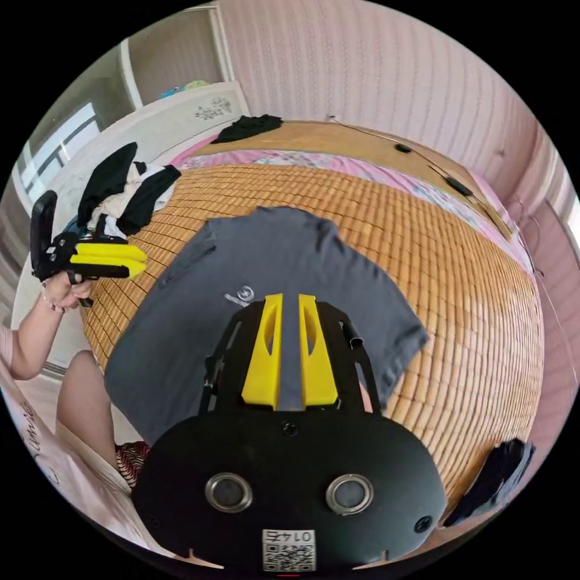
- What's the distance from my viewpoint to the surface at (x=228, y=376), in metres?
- The surface at (x=228, y=376) sits about 0.064 metres away.
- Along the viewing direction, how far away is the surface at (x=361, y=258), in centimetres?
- Close to 27.8 centimetres.
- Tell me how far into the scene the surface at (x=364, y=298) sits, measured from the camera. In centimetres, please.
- Close to 24.9 centimetres.
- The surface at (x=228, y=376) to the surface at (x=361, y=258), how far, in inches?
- I'd say 11.0 inches.
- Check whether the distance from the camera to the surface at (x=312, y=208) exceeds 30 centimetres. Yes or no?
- Yes.
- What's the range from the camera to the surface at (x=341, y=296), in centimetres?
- Looks like 25.4 centimetres.
